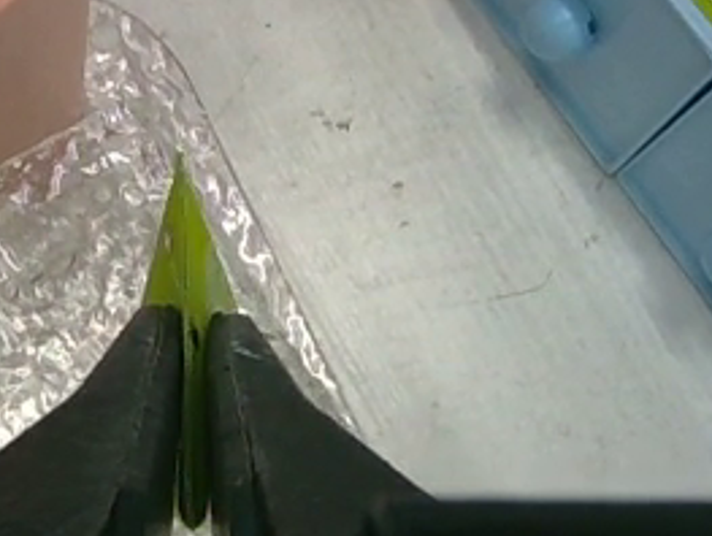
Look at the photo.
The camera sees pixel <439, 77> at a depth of 31.9 cm.
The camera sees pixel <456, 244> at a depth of 30.9 cm.
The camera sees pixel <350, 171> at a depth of 30.9 cm.
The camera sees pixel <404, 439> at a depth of 29.5 cm.
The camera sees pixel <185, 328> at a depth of 13.8 cm.
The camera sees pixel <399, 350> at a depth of 30.0 cm.
